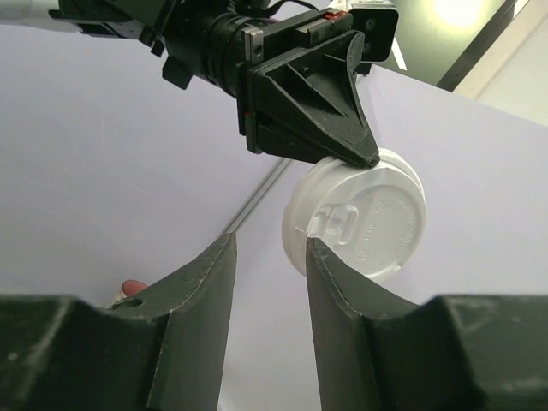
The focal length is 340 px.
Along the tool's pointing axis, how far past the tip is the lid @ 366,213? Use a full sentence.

Looking down the gripper's axis, the fingertips are behind the lid @ 366,213 by 3cm.

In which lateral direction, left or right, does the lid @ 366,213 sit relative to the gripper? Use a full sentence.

The lid @ 366,213 lies to the gripper's right.

